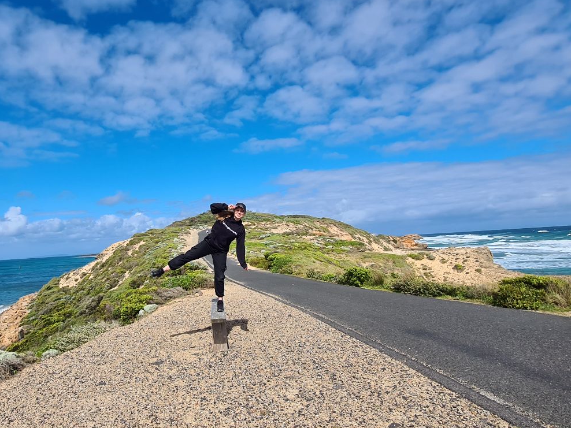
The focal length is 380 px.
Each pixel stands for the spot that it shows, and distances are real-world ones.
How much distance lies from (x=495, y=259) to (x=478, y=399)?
49.5 meters

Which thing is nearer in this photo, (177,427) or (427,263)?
(177,427)

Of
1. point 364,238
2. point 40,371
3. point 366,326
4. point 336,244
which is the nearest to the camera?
point 40,371

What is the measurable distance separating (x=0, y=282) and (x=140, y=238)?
46858 millimetres

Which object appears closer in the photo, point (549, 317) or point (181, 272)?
point (549, 317)

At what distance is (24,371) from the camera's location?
6.32 metres

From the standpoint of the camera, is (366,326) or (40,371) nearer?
(40,371)

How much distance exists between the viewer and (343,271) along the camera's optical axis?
80.1ft

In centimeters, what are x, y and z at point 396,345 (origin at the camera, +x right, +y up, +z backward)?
(184, -231, -683)

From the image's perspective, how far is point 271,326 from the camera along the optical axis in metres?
8.29

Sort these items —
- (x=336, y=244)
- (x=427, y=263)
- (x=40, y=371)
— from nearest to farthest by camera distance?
(x=40, y=371) → (x=427, y=263) → (x=336, y=244)

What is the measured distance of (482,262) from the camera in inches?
1206

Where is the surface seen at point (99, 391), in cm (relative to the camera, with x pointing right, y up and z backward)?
(-268, -257, -498)

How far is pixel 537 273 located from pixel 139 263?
3211 cm

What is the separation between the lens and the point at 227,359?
6.11 meters

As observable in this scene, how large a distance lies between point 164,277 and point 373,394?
13166 millimetres

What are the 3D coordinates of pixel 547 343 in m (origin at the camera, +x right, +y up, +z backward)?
(4.19, -2.19, -6.87)

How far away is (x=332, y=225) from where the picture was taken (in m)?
71.7

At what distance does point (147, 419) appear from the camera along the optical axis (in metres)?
4.07

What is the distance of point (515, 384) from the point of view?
5.05 metres

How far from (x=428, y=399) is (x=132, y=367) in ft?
14.4

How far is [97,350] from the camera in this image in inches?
278

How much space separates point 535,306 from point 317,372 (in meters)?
7.35
